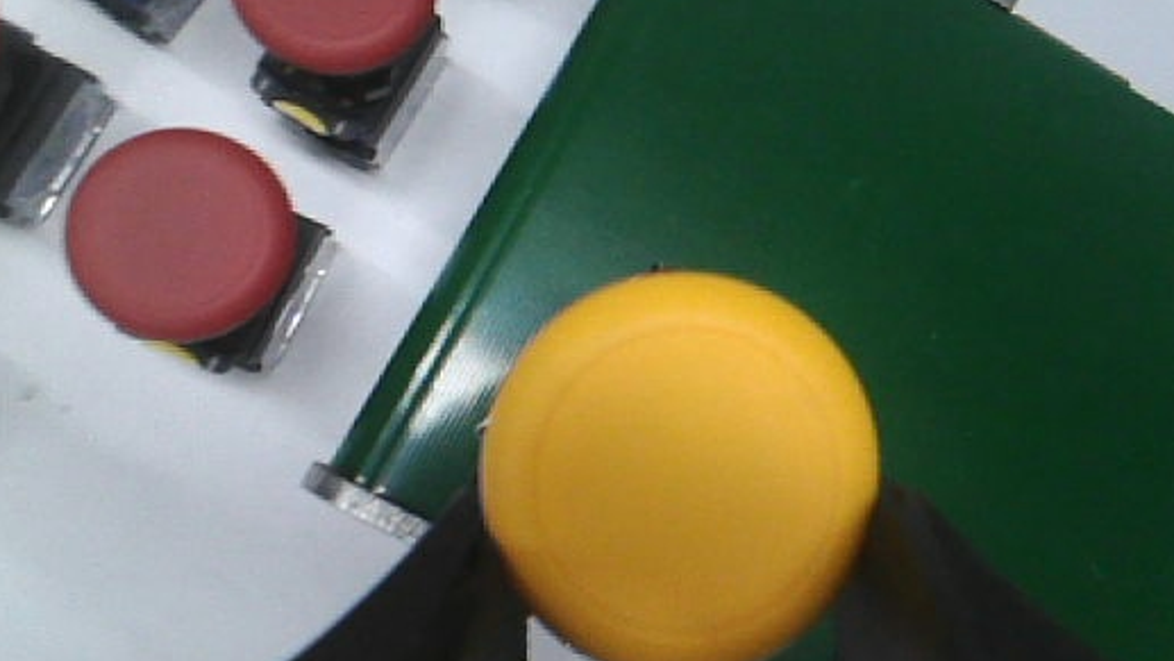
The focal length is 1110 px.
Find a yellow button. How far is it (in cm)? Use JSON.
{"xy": [677, 459], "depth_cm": 11.4}
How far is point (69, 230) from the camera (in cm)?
19.7
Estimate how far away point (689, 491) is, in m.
0.114
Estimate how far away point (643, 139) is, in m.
0.224
